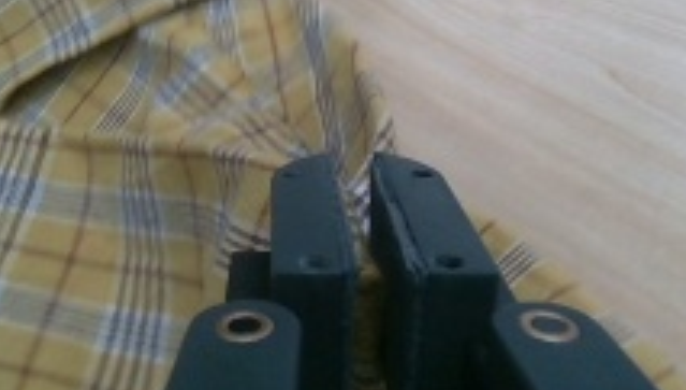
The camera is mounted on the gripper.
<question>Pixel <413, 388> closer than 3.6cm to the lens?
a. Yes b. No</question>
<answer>b</answer>
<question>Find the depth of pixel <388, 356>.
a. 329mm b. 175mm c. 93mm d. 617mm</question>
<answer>c</answer>
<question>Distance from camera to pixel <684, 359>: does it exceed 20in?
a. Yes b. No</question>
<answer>b</answer>
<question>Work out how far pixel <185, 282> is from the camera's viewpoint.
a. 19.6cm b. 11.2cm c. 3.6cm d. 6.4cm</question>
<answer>a</answer>
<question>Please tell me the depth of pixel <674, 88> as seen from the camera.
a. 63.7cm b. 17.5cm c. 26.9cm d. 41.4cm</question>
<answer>c</answer>
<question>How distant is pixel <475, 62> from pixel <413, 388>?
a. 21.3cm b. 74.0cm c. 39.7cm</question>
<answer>a</answer>
